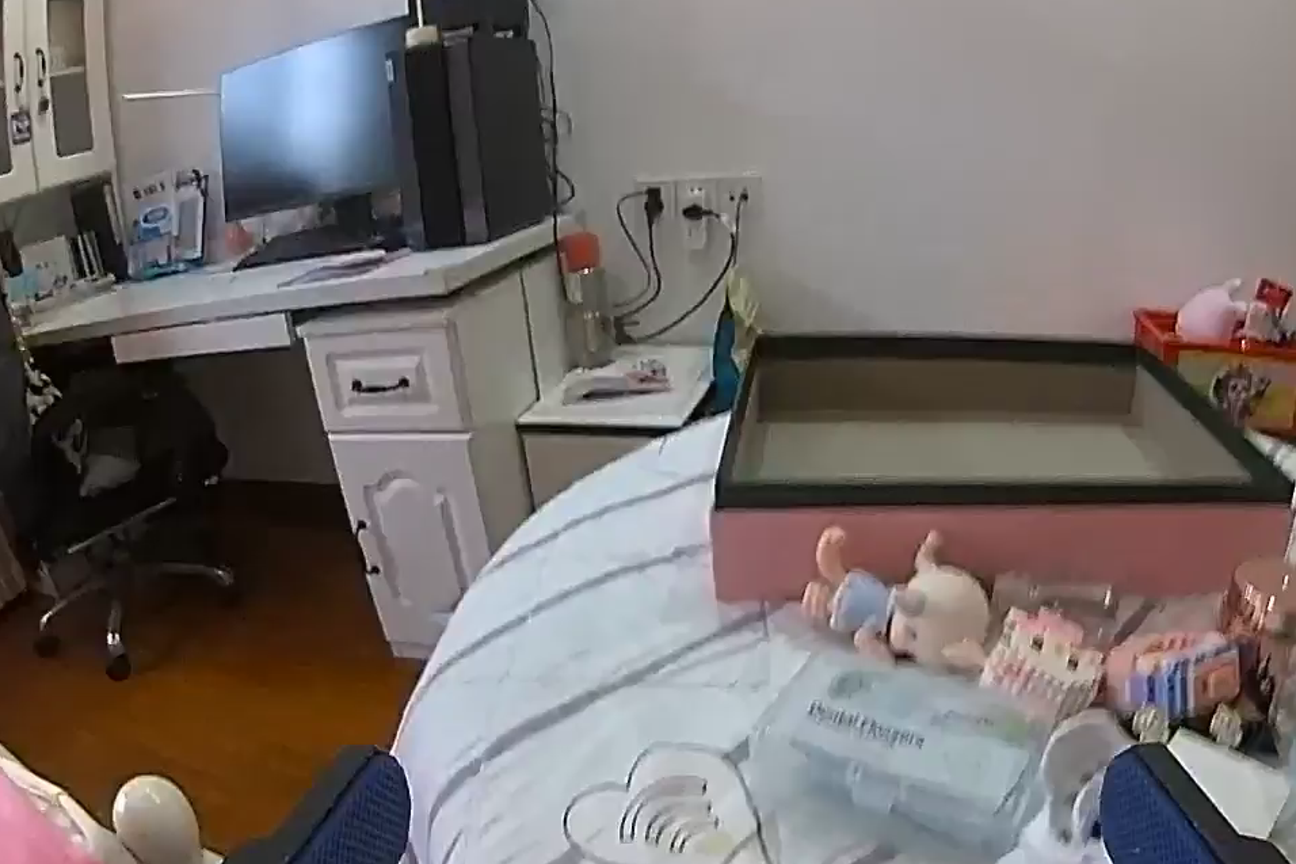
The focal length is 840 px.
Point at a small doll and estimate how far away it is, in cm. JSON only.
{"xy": [937, 617], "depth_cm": 32.4}
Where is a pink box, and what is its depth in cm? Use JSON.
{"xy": [1049, 457], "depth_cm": 50.7}
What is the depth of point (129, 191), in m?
1.743
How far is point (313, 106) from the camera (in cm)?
141.9
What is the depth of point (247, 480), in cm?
212.2
